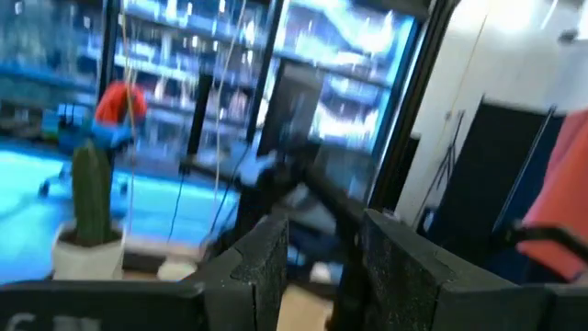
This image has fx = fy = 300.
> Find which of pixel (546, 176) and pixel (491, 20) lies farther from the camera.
pixel (491, 20)
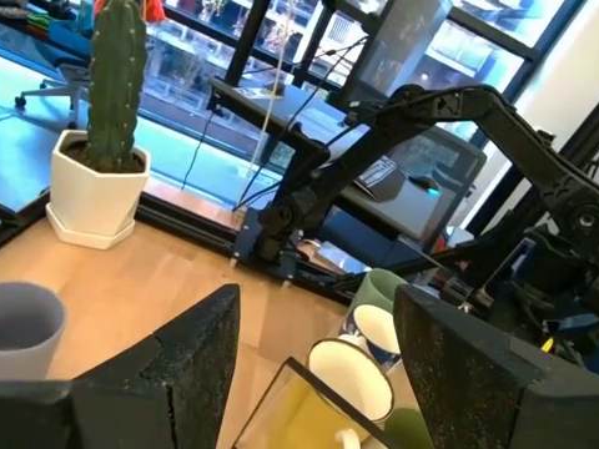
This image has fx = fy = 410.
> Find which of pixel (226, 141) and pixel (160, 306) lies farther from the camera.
pixel (226, 141)
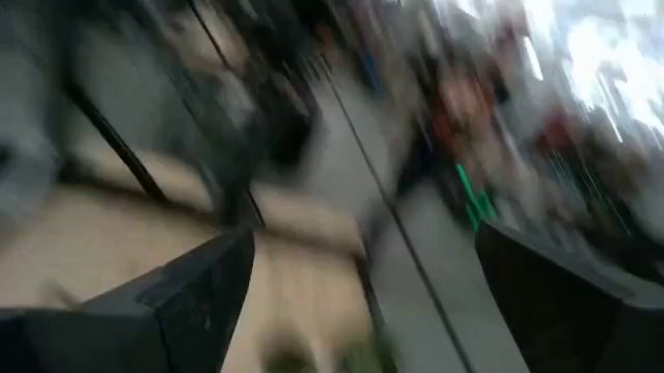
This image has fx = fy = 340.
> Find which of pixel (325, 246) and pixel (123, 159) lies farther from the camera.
pixel (325, 246)
